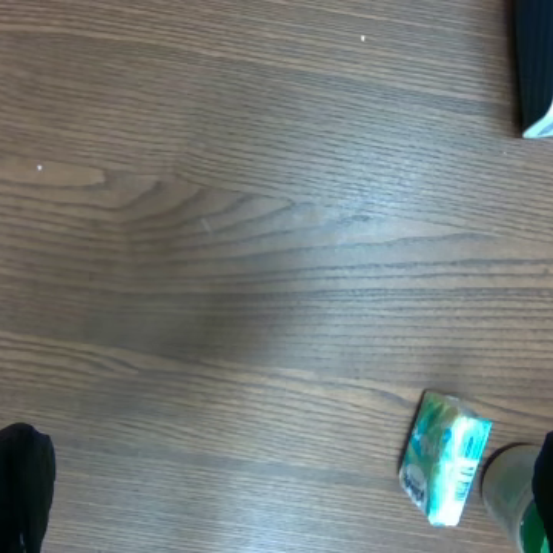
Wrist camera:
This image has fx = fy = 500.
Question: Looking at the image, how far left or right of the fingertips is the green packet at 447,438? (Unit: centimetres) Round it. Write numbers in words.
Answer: right by eleven centimetres

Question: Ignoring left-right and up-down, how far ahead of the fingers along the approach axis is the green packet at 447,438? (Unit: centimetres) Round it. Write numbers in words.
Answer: eighteen centimetres

